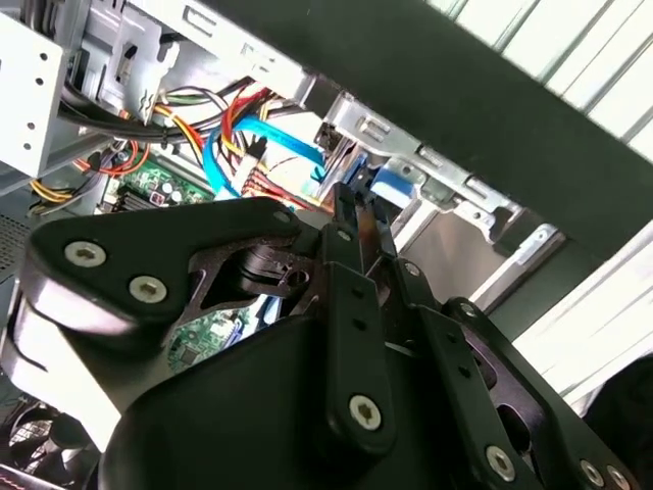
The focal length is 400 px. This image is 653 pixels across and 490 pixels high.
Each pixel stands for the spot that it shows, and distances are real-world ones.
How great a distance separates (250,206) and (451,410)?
69 millimetres

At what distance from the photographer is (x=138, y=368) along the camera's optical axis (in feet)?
0.226

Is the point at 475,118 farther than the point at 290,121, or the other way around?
the point at 290,121

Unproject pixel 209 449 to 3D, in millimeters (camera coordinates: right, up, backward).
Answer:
(-16, -29, -56)

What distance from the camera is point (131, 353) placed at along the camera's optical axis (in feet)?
0.227

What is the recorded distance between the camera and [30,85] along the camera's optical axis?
0.156 metres

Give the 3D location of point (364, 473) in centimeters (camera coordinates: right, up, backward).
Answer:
(0.6, -3.6, -6.2)

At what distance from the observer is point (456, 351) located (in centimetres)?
9.1

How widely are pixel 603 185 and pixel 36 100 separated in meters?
0.217

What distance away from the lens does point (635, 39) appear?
0.266 m

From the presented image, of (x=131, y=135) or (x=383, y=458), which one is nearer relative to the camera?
(x=383, y=458)

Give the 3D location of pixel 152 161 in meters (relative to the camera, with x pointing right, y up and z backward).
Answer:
(-0.141, 0.066, -0.329)

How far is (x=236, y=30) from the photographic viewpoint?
0.437 feet

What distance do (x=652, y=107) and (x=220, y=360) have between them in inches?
13.82

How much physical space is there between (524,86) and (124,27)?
0.742ft

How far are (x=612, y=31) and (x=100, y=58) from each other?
14.07 inches

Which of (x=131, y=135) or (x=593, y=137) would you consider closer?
(x=593, y=137)

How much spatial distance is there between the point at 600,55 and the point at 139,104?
0.311m

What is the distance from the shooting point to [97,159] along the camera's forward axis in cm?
28.9

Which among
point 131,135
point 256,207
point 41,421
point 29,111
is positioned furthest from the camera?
point 41,421

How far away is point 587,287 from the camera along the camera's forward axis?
360 millimetres

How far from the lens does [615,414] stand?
65.9 cm

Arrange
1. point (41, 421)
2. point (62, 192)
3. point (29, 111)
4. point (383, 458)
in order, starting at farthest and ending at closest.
point (41, 421) > point (62, 192) > point (29, 111) > point (383, 458)
